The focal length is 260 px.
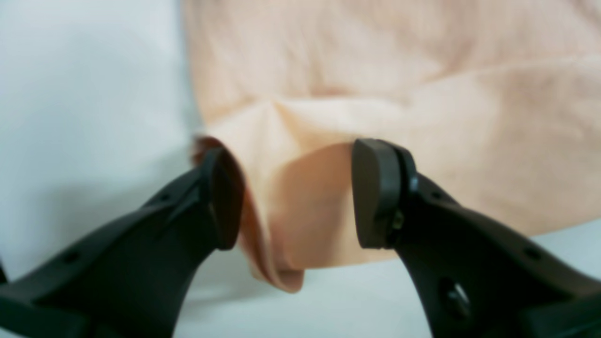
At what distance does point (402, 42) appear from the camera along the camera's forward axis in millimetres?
136

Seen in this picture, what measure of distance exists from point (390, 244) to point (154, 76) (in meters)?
0.191

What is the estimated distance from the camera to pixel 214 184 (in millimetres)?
89

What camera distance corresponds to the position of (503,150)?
0.404 feet

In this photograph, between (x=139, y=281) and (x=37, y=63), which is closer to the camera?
(x=139, y=281)

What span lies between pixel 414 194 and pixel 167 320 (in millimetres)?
85

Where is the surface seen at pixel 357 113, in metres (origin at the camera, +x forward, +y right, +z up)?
(0.126, 0.025, 0.029)

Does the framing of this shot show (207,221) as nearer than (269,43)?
Yes

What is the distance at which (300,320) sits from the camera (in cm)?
19.2

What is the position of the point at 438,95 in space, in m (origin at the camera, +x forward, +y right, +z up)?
(0.122, 0.064, 0.037)

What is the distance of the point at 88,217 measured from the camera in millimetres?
224

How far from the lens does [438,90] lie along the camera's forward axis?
12.2 centimetres

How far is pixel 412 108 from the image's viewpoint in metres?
0.124

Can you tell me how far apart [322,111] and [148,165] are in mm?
151

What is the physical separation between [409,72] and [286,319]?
18.8cm

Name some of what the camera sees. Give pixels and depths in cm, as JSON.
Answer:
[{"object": "shirt", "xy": [422, 94], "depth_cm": 12.3}]

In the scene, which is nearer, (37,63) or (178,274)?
(178,274)

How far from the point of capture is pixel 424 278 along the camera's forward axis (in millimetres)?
81
